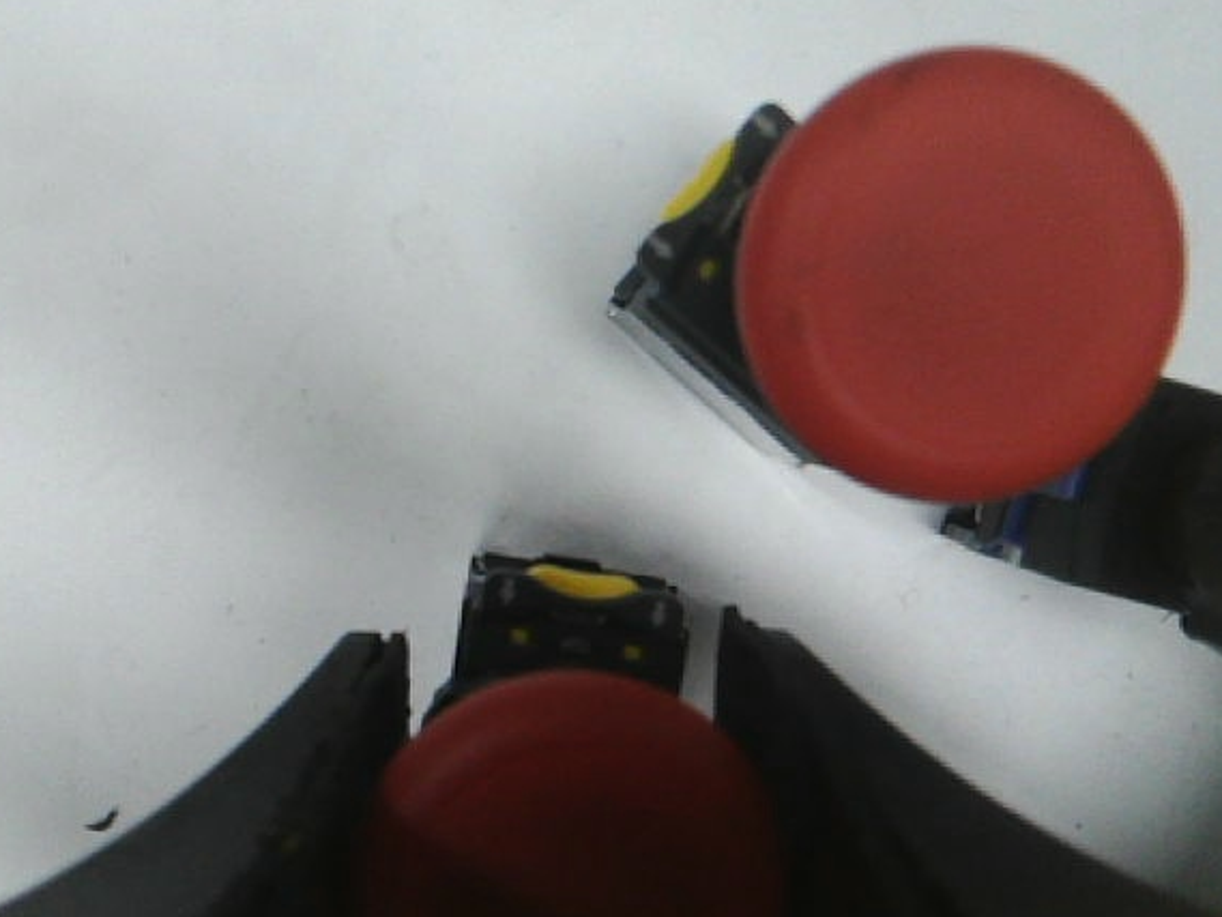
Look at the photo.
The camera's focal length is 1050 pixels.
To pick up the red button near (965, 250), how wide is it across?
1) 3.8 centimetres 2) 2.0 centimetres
1)
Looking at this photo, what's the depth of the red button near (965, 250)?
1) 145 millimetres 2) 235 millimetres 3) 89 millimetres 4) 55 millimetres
3)
